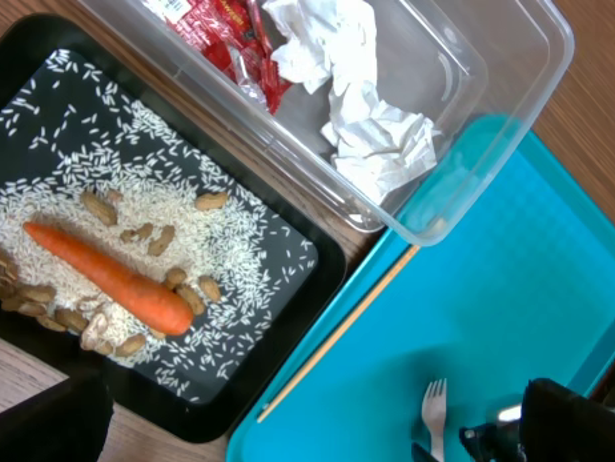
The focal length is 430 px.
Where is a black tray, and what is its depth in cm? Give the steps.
Pixel: (41, 33)
Endpoints: (18, 345), (198, 129)
Size in pixels = √((198 - 18)² + (345 - 129)²) = 281 px
Actual size ≈ 19.5 cm
Depth = focal length × actual size / size in pixels = 430 × 19.5 / 281 = 29.8 cm
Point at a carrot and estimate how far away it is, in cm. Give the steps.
Pixel: (151, 301)
Endpoints: (25, 223), (188, 326)
Size in pixels = √((188 - 25)² + (326 - 223)²) = 193 px
Actual size ≈ 13.2 cm
Depth = focal length × actual size / size in pixels = 430 × 13.2 / 193 = 29.4 cm
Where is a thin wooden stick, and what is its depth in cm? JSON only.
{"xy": [400, 265], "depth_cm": 38.7}
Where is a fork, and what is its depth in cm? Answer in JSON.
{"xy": [435, 394], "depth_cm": 41.2}
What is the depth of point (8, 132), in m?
0.29
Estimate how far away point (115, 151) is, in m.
0.31
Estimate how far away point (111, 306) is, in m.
0.32
